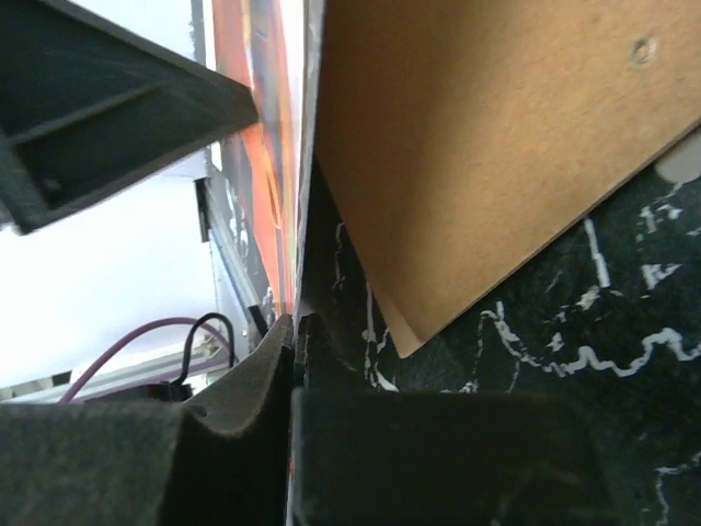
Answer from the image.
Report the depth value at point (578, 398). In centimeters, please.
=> Point (578, 398) sits about 10.4 centimeters away.
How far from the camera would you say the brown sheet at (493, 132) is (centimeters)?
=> It's 10.8 centimeters away.
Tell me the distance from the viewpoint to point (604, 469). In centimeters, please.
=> 10.2 centimeters or so.
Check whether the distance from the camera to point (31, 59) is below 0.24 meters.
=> yes
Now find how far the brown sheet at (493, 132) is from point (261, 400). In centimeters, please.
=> Approximately 7.6 centimeters.
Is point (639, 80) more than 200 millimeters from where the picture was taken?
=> no
